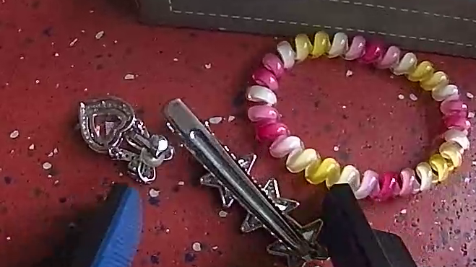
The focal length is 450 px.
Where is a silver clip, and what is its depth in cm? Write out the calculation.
Location: (108, 122)
Edge pixels: (106, 154), (136, 117)
Span in pixels = sqrt((136 - 106)^2 + (154 - 117)^2) = 48 px
Actual span ≈ 1.4 cm
Distance from the camera = focal length * actual span / span in pixels = 450 * 1.4 / 48 = 13.1 cm
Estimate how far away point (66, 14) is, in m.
0.163
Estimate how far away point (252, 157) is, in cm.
13.5
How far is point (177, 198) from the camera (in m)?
0.128
